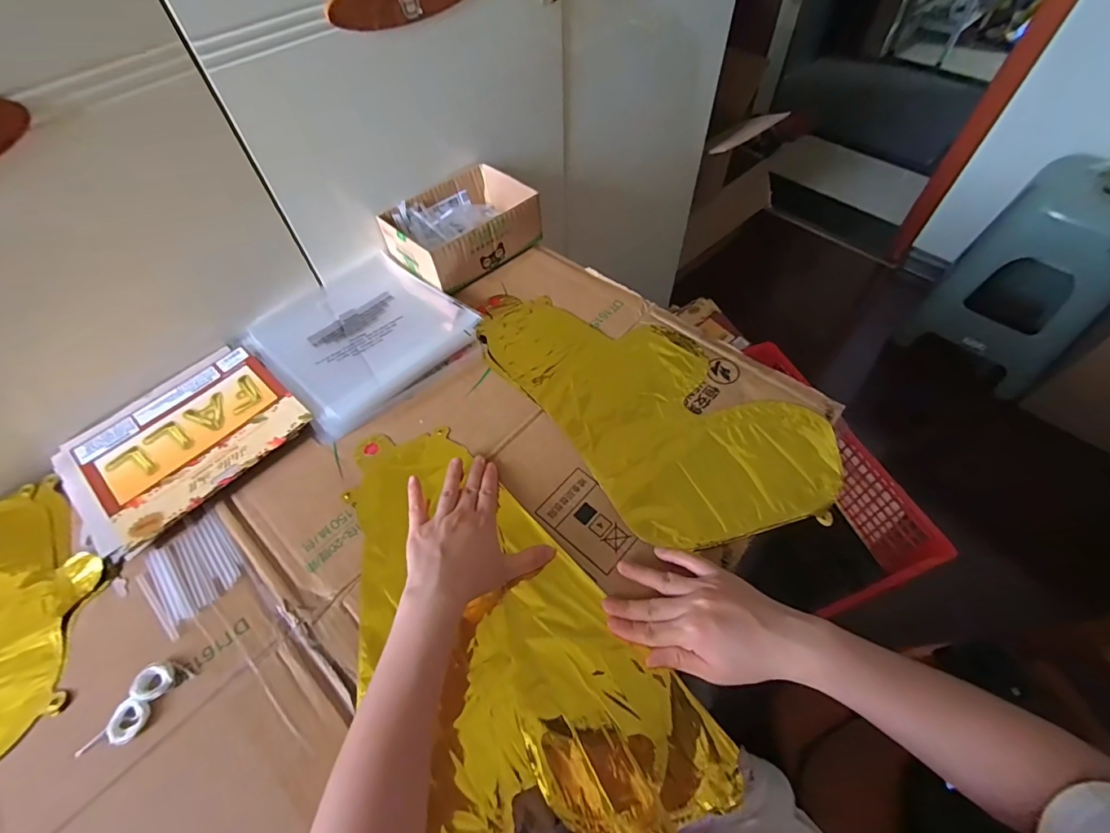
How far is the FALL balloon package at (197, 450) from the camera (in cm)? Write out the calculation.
Endpoints: (81, 533), (290, 394)
Physical span ≈ 26.2 cm
Apparent span = √((290 − 81)² + (533 − 394)²) = 251 px
Focal length ≈ 470 px
Depth = focal length × physical span ÷ apparent span = 470 × 26.2 ÷ 251 = 49.1 cm
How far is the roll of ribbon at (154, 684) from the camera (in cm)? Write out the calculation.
Endpoints: (129, 697), (172, 666)
Physical span ≈ 4.2 cm
Apparent span = √((172 − 129)² + (697 − 666)²) = 53 px
Depth = focal length × physical span ÷ apparent span = 470 × 4.2 ÷ 53 = 37.2 cm
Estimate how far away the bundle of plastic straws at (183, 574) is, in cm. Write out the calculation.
Endpoints: (149, 605), (237, 544)
Physical span ≈ 9.7 cm
Apparent span = √((237 − 149)² + (605 − 544)²) = 107 px
Depth = focal length × physical span ÷ apparent span = 470 × 9.7 ÷ 107 = 42.6 cm
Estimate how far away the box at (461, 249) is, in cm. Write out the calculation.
Endpoints: (398, 262), (533, 188)
Physical span ≈ 21.0 cm
Apparent span = √((533 − 398)² + (262 − 188)²) = 154 px
Depth = focal length × physical span ÷ apparent span = 470 × 21.0 ÷ 154 = 64.1 cm
